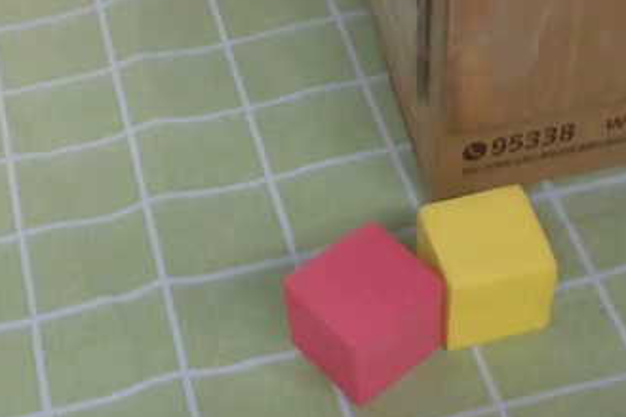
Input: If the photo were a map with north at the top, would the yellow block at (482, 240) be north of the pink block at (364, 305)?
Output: yes
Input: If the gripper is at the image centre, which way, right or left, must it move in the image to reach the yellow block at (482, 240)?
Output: right
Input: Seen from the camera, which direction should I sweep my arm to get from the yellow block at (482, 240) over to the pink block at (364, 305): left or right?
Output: left
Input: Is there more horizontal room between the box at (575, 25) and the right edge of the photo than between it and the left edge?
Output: no
